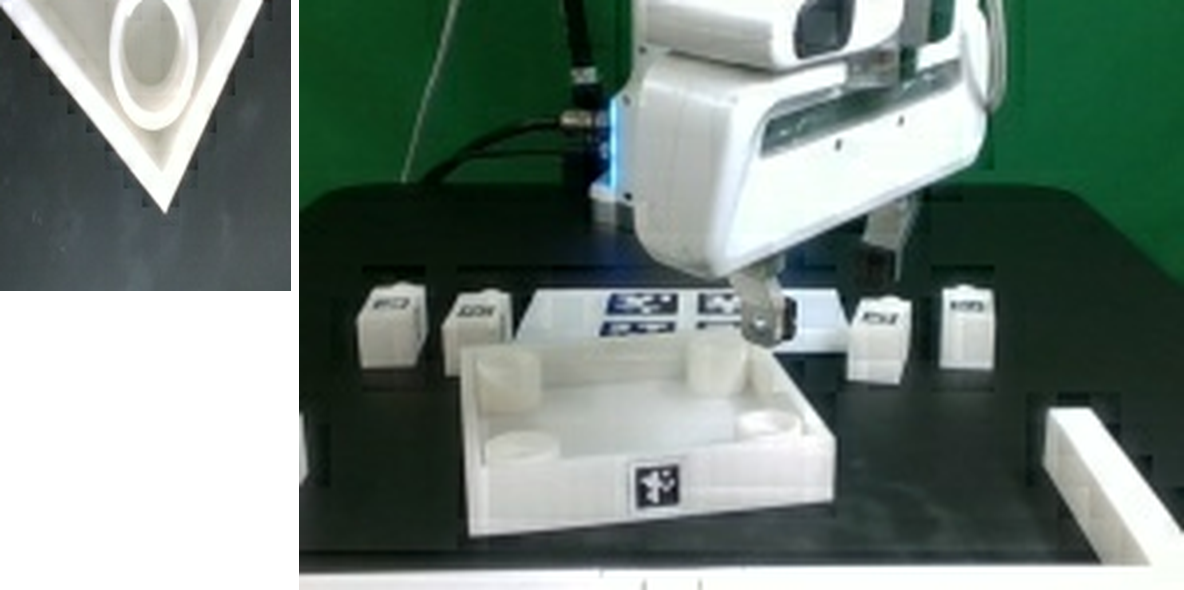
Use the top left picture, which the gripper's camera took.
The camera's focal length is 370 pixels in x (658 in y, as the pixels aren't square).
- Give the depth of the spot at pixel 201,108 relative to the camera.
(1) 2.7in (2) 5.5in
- (2) 5.5in
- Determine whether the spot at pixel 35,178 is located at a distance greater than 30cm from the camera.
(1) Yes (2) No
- (2) No
